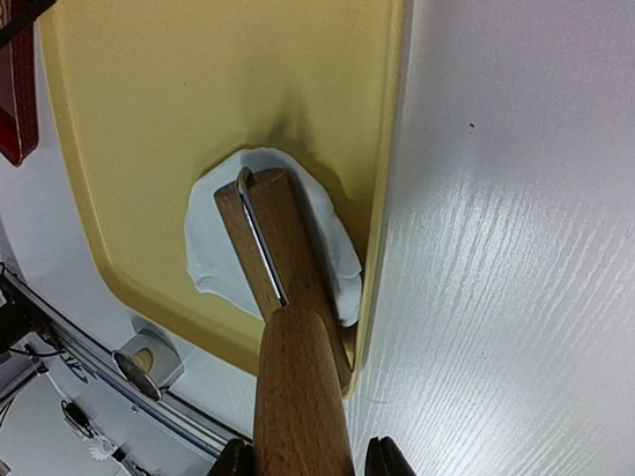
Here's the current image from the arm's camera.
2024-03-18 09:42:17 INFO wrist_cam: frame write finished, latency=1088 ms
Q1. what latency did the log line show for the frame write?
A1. the frame write latency was 1088 ms.

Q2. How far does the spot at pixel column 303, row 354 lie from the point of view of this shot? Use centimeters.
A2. 12

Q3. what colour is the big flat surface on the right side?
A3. white or pale grey

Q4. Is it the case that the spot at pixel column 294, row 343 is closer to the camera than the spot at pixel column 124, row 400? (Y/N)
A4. Y.

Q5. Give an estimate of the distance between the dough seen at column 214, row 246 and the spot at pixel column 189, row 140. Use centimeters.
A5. 6

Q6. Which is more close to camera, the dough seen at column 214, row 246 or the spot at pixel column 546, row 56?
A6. spot at pixel column 546, row 56

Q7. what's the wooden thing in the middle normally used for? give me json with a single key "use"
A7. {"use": "rolling out dough"}

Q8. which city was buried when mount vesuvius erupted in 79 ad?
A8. pompeii (herculaneum too)

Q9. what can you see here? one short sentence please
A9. there's a wooden roller with a metal rod on a flat white piece in a tray, with black gripper tips, part of a red object, a metal rail and some cables around it.

